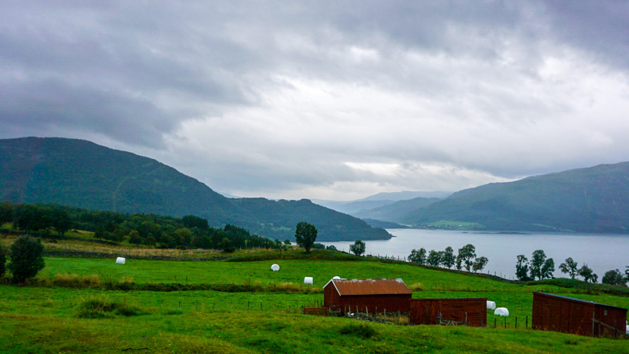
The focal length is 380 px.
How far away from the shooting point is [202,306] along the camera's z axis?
28931mm

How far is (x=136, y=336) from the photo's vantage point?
55.7ft

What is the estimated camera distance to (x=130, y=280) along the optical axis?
40918 mm

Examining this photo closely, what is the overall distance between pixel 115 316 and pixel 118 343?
7.40m

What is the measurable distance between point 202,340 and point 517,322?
101ft

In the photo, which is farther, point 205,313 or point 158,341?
point 205,313

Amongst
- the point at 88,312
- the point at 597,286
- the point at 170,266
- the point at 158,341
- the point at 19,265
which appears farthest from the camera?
the point at 597,286

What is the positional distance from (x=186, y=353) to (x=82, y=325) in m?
7.28

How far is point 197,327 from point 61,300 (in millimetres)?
16364

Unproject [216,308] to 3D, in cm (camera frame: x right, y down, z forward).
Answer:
(-790, 1066, 3018)

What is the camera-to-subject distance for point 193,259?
72429 mm

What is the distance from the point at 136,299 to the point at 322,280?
94.1 feet

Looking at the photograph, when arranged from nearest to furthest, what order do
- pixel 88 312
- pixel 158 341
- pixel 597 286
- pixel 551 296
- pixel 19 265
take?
pixel 158 341
pixel 88 312
pixel 551 296
pixel 19 265
pixel 597 286

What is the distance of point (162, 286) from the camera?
136 feet

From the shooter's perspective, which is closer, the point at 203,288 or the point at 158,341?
the point at 158,341

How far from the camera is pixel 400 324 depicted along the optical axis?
88.9ft

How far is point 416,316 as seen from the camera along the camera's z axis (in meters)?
29.3

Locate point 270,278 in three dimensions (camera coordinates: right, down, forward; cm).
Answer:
(-626, 1474, 5394)

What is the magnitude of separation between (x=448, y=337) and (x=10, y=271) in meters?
41.4

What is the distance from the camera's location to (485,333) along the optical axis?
861 inches

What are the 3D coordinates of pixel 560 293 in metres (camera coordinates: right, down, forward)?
(36.59, 17.59, 55.41)

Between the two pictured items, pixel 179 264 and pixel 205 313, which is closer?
pixel 205 313

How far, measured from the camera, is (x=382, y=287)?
108 ft
